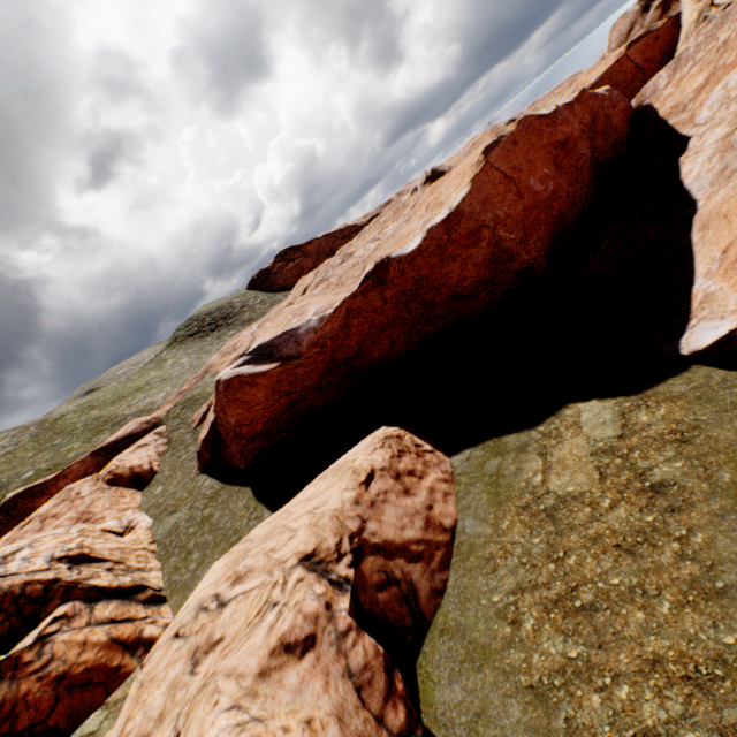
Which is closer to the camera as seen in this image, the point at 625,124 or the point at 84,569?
the point at 84,569

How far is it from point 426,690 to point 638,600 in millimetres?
5655

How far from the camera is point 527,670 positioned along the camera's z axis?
28.7 feet

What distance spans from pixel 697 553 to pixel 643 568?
129 centimetres

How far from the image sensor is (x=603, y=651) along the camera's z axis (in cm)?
846

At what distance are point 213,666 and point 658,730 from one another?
9686mm

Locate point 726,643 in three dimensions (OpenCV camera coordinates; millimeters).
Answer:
(7501, 5762, 7730)

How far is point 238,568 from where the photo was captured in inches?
474

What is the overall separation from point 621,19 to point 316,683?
76.3m

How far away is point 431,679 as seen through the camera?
369 inches

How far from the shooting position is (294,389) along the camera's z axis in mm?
21703

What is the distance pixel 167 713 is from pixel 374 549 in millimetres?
6395

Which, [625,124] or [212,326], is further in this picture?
[212,326]

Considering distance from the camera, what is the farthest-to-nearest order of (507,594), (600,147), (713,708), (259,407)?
1. (600,147)
2. (259,407)
3. (507,594)
4. (713,708)

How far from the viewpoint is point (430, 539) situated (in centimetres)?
1233

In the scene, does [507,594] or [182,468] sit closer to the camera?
[507,594]

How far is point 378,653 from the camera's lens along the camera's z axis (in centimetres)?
897

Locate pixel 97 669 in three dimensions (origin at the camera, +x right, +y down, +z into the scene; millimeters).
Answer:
(-9544, 10598, 12969)

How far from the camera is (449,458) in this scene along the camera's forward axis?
15586 millimetres

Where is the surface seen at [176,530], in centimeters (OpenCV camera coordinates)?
(-1060, 895, 2038)

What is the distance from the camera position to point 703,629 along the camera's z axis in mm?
8055

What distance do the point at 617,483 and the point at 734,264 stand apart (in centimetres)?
974

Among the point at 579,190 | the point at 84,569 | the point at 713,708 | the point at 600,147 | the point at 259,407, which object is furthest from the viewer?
the point at 600,147
